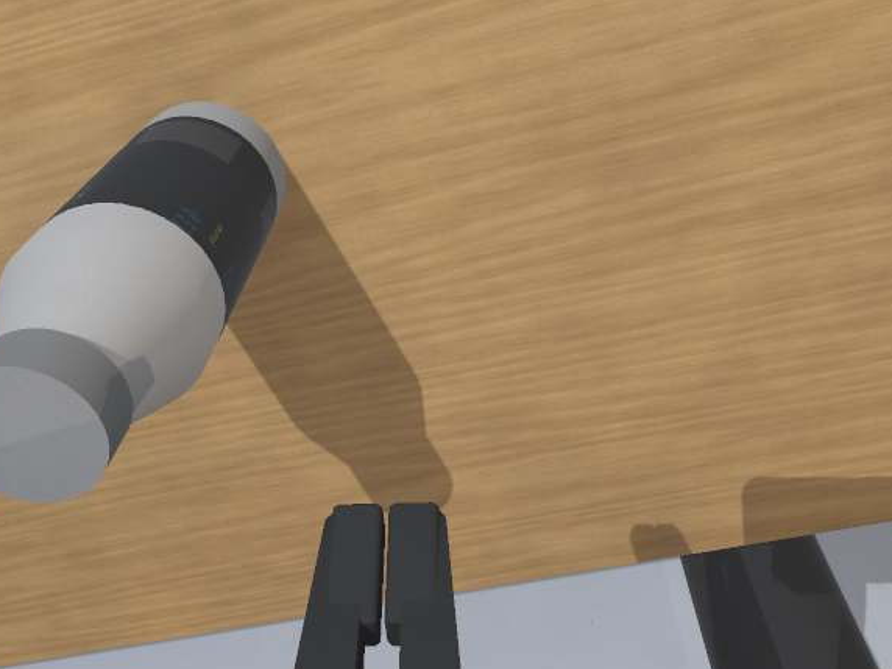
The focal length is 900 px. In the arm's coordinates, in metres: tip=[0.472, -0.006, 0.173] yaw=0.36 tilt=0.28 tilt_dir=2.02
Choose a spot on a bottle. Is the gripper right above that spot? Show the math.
Bottle: pixel (116, 303)
Going straight down, the gripper lands at: (431, 136)
Gap right in the image: about -0.057 m
Gap up in the image: about 0.002 m
Image right, in the arm's axes = (cos(yaw), sin(yaw)) = (cos(0.36), sin(0.36)) = (0.936, 0.352)
Image up, in the arm's axes = (-sin(yaw), cos(yaw)) = (-0.352, 0.936)
Move = gap right * image right + gap up * image up = -0.057 * (0.936, 0.352) + 0.002 * (-0.352, 0.936) = (-0.054, -0.018) m
New position = tip + move = (0.472, -0.006) + (-0.054, -0.018) = (0.418, -0.024) m
Distance to move = sqrt((-0.054)^2 + (-0.018)^2) = 0.057 m
Lined up (within 0.02 m)? 0.057 >= 0.02, so no
